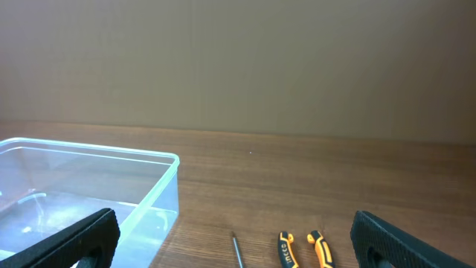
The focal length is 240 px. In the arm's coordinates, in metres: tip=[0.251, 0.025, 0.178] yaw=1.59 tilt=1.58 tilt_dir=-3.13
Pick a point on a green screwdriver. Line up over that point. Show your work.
Green screwdriver: at (237, 251)
Going straight down, the gripper lands: below the picture
Error right in the picture ~ 0.000 m
Error up in the picture ~ 0.145 m
Picture right, in the arm's axes = (cos(yaw), sin(yaw)) = (cos(1.59), sin(1.59)) = (-0.019, 1.000)
Picture up, in the arm's axes = (-sin(yaw), cos(yaw)) = (-1.000, -0.019)
Move = error right * picture right + error up * picture up = 0.000 * (-0.019, 1.000) + 0.145 * (-1.000, -0.019) = (-0.145, -0.003) m
Target = tip + move = (0.251, 0.025) + (-0.145, -0.003) = (0.106, 0.022) m
Distance to move = sqrt((-0.145)**2 + (-0.003)**2) = 0.145 m
Lined up already (within 0.02 m)? 0.145 >= 0.02, so no
